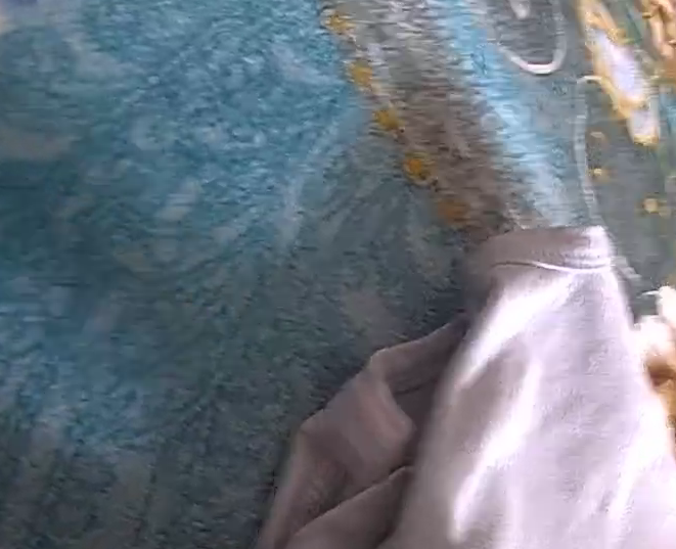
**Question:** How far is it from pixel (541, 441) over to the floral blanket at pixel (48, 195)? Report lengths in inches. Just the number.
**Answer:** 4.6

**Question:** Quick one: depth of the floral blanket at pixel (48, 195)? Report lengths in inches. Just the number.
**Answer:** 4.0

**Question:** Distance from pixel (244, 427) to pixel (180, 124)? Report lengths in inches. Just the number.
**Answer:** 2.4

**Question:** I'd like the distance from the camera to pixel (541, 441). Report lengths in inches. Just the number.
**Answer:** 5.3

